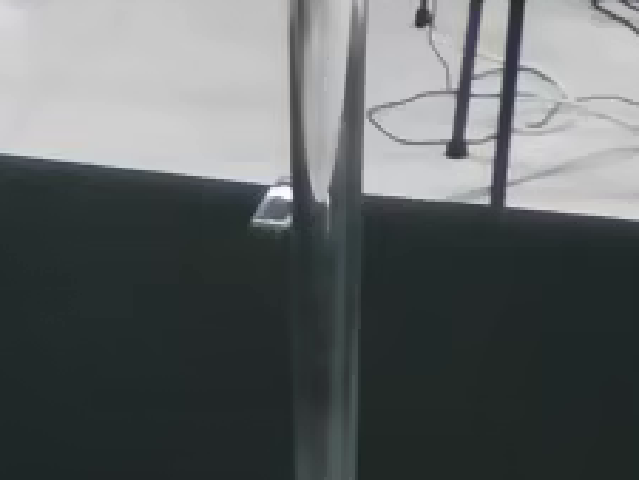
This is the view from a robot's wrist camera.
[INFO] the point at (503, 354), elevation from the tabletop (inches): 0.0
